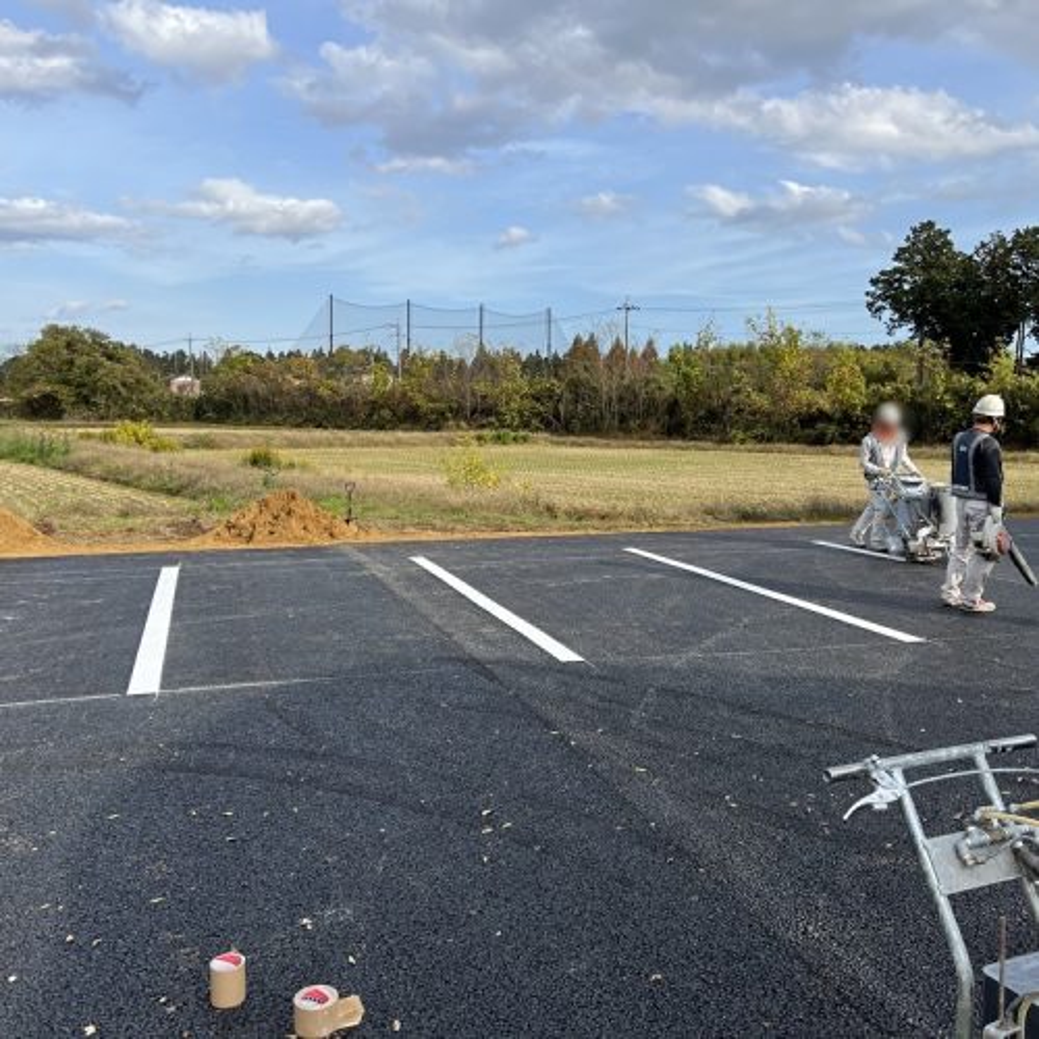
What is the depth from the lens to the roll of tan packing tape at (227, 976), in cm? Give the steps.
Edge pixels: (227, 951), (227, 1010)
Physical size parallel to the image plane ≈ 16.7 cm
Apparent size = 1010 − 951 = 59 px
Focal length ≈ 1020 px
Distance = focal length × physical size / apparent size = 1020 × 16.7 / 59 = 288.7 cm
